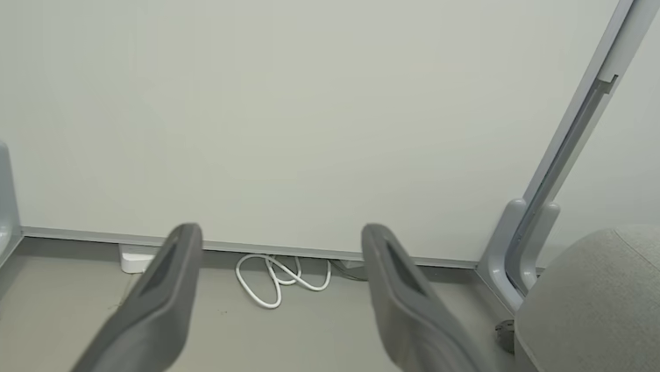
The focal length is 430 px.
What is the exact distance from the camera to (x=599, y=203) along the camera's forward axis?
0.930 metres

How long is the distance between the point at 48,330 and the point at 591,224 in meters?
1.065

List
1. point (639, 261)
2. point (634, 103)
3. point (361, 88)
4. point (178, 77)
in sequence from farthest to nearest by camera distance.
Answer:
point (634, 103), point (361, 88), point (178, 77), point (639, 261)

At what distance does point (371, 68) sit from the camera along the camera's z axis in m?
0.699

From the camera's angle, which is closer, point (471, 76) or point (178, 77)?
point (178, 77)

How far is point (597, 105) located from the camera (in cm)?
81.0

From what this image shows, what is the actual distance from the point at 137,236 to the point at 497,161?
0.687m

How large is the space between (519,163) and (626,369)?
0.423 meters

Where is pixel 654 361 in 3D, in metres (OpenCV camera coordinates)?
(0.358, 0.193, 0.480)

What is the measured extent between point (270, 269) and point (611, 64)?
725 mm

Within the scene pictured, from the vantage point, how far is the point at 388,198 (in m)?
0.827

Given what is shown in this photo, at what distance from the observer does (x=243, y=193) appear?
0.763 metres

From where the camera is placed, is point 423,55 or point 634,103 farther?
point 634,103

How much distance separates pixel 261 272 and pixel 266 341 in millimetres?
181

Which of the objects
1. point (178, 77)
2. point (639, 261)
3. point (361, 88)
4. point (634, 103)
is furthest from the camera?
point (634, 103)

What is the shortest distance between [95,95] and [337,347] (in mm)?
573

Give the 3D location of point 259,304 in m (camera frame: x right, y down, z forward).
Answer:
(-0.133, 0.223, 0.788)

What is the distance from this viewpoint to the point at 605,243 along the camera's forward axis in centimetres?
61.0

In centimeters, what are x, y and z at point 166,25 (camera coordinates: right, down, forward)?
(-23.6, -23.1, 61.0)

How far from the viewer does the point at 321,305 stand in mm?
823

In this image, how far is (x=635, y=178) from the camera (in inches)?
35.89

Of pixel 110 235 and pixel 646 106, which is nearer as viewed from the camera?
pixel 110 235

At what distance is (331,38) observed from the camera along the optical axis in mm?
664
